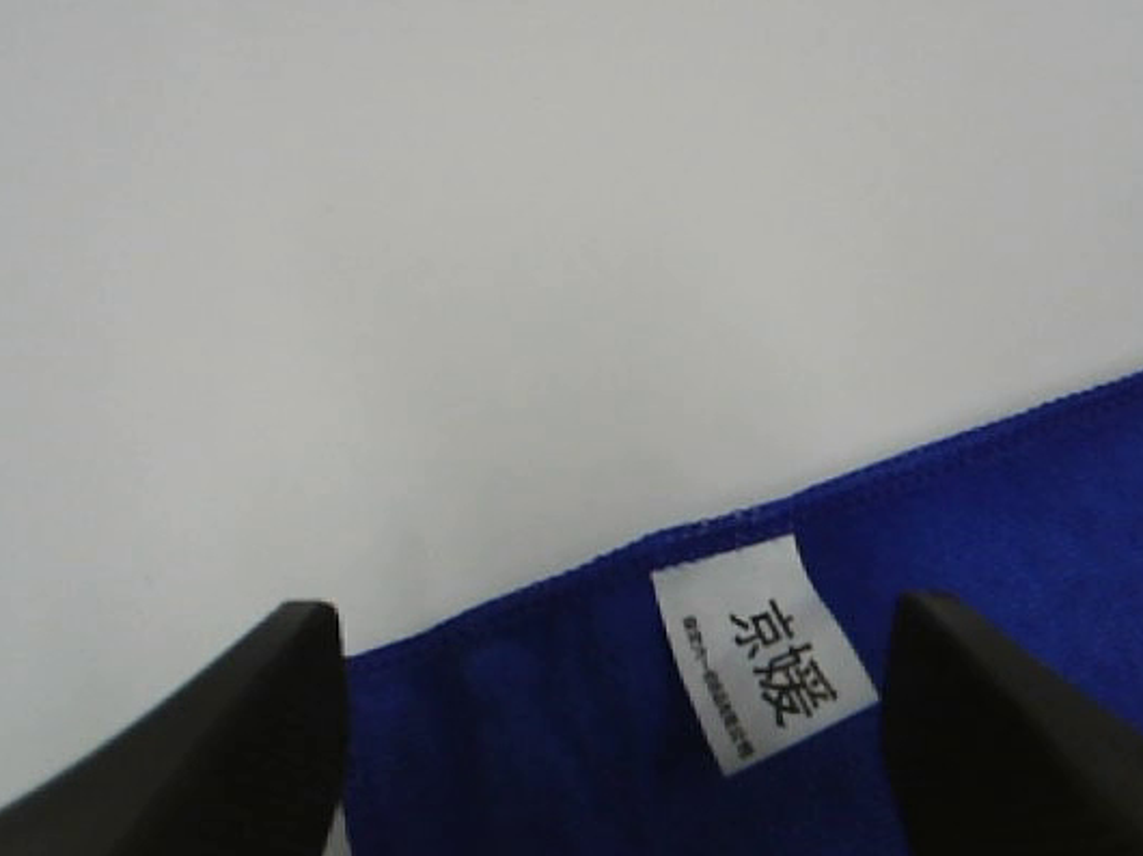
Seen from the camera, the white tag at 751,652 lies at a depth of 17.5 cm.
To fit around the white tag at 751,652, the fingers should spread 2.7 cm.
